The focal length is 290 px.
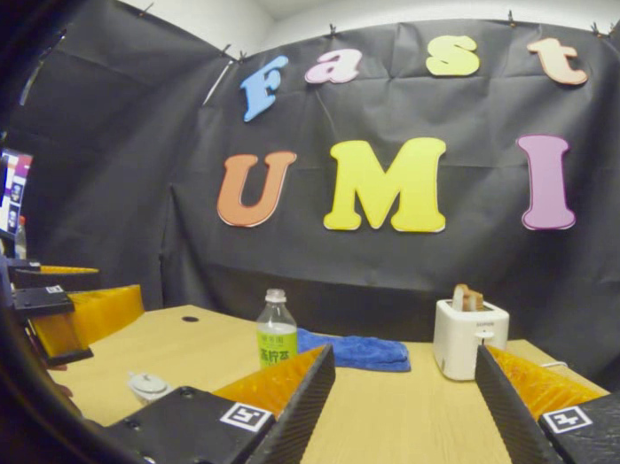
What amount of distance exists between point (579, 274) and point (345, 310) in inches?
25.42

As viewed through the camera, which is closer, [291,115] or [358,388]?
[358,388]

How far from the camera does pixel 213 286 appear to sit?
1.04 metres

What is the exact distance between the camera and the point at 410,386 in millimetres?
430

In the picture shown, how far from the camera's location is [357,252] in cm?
78.3

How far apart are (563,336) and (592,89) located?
869 millimetres

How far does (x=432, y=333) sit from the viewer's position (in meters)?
0.66

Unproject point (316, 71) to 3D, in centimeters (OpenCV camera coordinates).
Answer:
(-3.5, -80.1, 109.2)

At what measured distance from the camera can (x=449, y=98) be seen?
29.39 inches

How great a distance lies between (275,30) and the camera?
1629 millimetres

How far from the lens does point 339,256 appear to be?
2.647 feet

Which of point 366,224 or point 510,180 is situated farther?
point 366,224

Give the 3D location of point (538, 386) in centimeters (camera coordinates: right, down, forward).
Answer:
(8.0, 7.2, 6.8)

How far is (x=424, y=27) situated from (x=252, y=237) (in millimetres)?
1235

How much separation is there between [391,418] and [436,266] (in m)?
0.46

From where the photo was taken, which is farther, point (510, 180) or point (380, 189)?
point (380, 189)

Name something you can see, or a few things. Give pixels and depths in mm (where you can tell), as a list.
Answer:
- bottle (274, 330): 366 mm
- teapot (149, 384)

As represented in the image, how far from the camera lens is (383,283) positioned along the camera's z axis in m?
0.72
